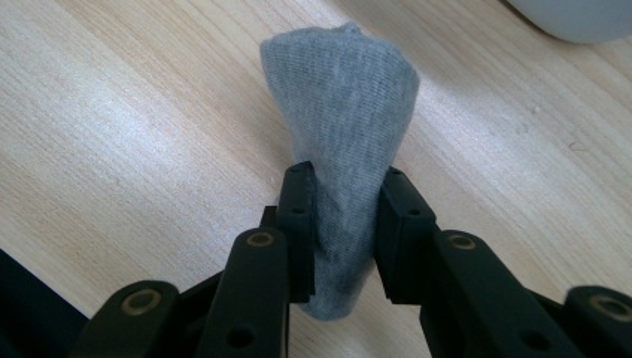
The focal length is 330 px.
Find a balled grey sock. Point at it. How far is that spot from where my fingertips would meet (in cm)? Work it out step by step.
Where the fingertips would meet: pixel (341, 197), depth ≈ 11.2 cm
Balled grey sock: pixel (340, 76), depth ≈ 7.2 cm
Ahead = object depth - fingertip depth = 7.2 - 11.2 = -4.0 cm
Right of the fingertips ≈ -0.3 cm
Down from the fingertips ≈ -2.9 cm
Distance = √(ahead² + right² + down²) = √((-4.0)² + (-0.3)² + (-2.9)²) = 4.9 cm
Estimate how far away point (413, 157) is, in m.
0.136
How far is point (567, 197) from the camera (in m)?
0.139
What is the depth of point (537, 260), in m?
0.140
